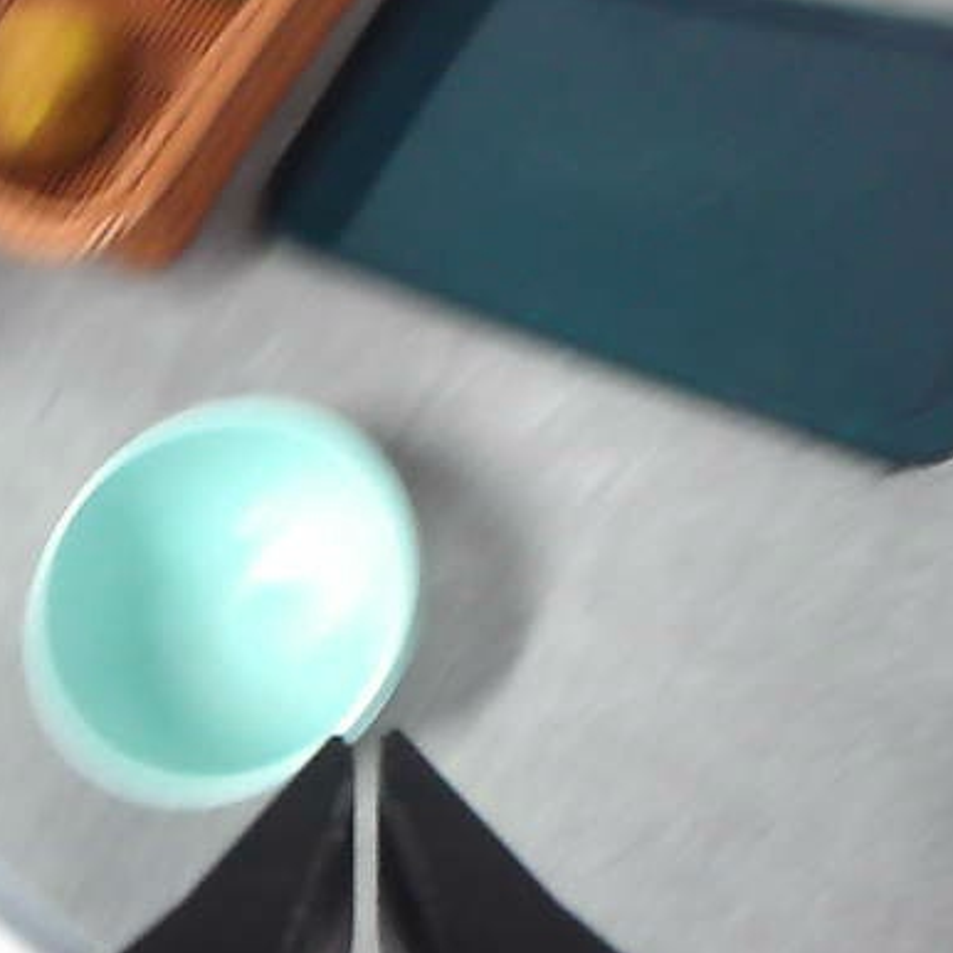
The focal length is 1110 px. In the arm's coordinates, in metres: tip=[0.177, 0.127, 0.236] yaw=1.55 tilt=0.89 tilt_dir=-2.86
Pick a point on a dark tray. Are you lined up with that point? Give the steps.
Dark tray: at (712, 196)
Spot straight below the gripper: (628, 948)
Error right in the image ≈ 0.053 m
Error up in the image ≈ 0.239 m
Image right, in the arm's axes = (cos(yaw), sin(yaw)) = (cos(1.55), sin(1.55)) = (0.021, 1.000)
Image up, in the arm's axes = (-sin(yaw), cos(yaw)) = (-1.000, 0.021)
Move = error right × image right + error up × image up = 0.053 × (0.021, 1.000) + 0.239 × (-1.000, 0.021) = (-0.238, 0.058) m
New position = tip + move = (0.177, 0.127) + (-0.238, 0.058) = (-0.061, 0.185) m
Distance to move = √((-0.238)² + 0.058²) = 0.245 m
Lined up (within 0.02 m)? 0.245 ≥ 0.02, so no
